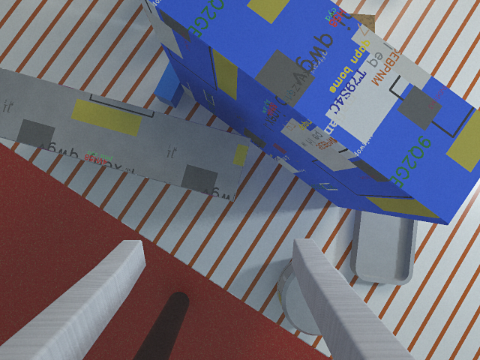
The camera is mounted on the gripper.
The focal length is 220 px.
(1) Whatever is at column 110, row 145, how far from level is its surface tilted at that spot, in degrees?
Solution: 0°
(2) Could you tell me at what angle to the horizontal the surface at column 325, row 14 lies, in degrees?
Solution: 0°
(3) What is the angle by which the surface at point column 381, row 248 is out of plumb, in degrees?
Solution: 90°
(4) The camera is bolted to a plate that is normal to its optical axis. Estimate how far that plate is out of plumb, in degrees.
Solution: 87°
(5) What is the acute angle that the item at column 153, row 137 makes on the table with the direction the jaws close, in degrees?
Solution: 16°
